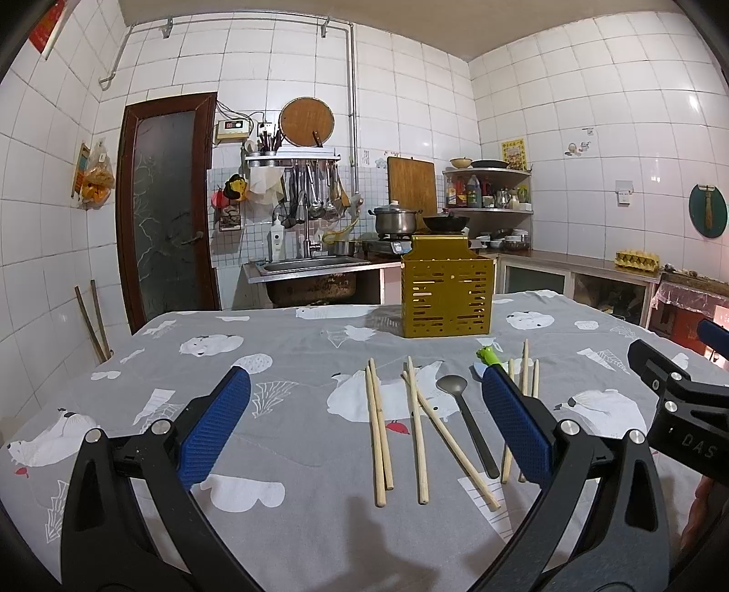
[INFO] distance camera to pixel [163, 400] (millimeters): 254
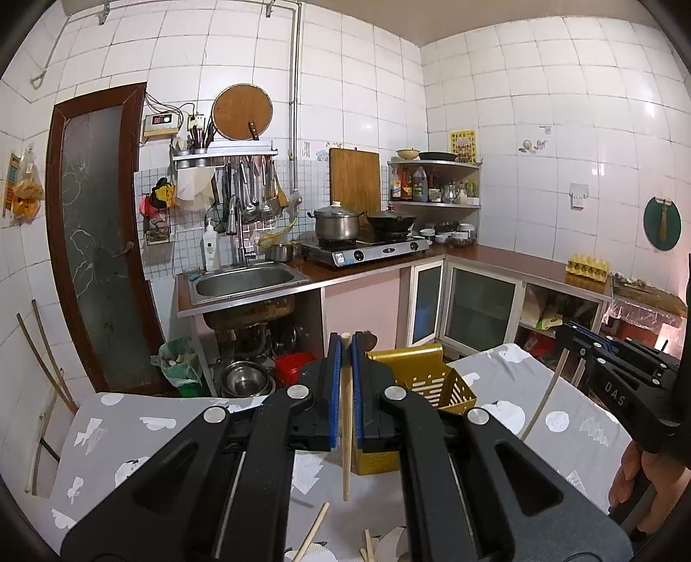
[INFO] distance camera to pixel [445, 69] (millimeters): 1734
